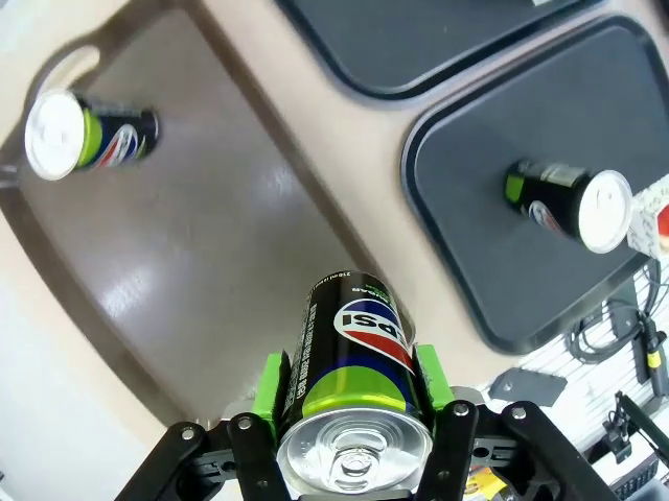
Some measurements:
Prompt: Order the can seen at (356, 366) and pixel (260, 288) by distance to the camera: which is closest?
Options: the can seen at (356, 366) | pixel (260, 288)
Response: the can seen at (356, 366)

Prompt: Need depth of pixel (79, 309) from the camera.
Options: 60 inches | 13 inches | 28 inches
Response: 13 inches

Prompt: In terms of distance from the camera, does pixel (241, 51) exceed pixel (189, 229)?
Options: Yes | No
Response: No

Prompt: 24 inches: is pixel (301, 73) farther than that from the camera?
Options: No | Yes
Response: No

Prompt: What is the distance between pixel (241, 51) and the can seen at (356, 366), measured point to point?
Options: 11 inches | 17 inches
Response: 11 inches

